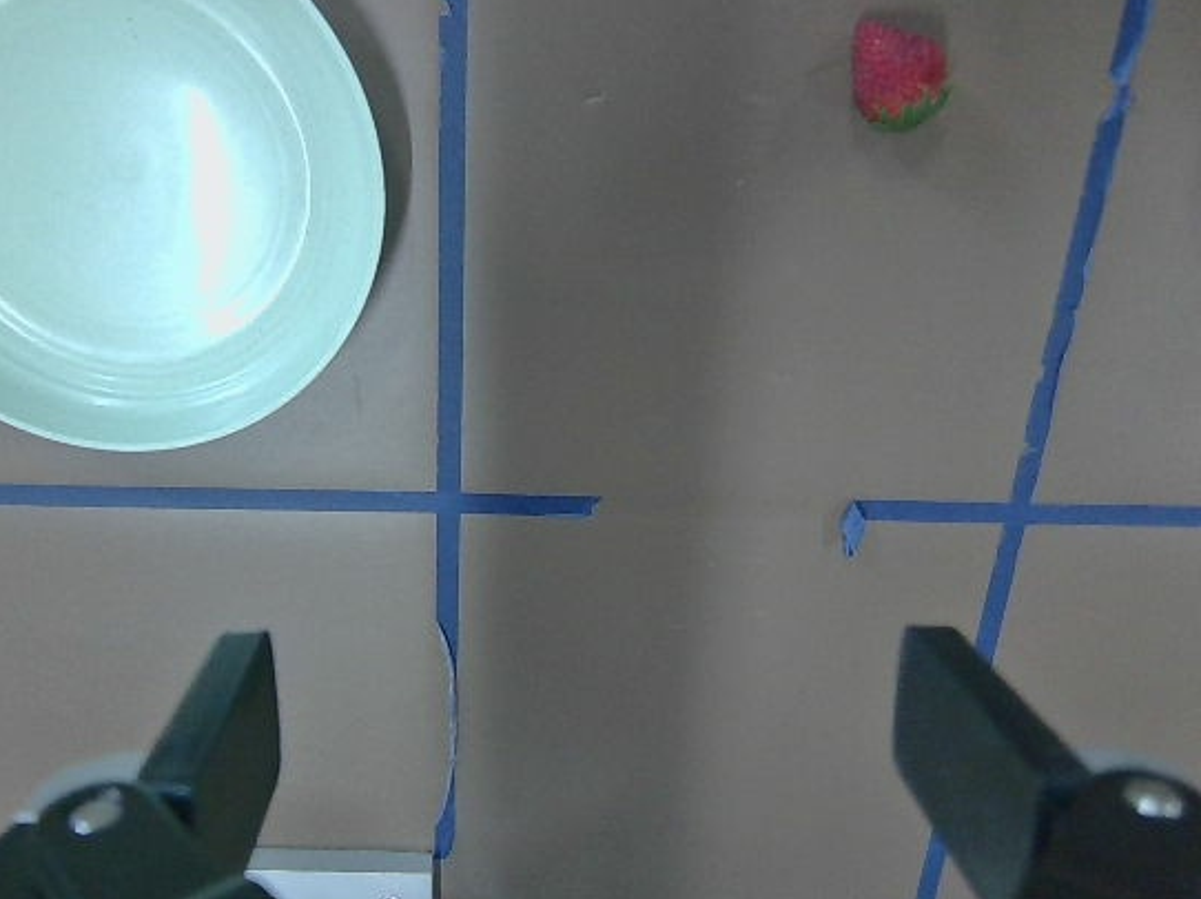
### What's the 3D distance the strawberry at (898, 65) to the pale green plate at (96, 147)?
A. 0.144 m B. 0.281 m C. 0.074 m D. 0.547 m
B. 0.281 m

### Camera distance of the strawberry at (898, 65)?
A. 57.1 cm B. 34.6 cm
B. 34.6 cm

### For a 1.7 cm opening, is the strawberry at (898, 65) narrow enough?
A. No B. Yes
A. No

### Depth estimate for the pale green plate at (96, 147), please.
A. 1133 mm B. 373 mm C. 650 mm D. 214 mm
B. 373 mm

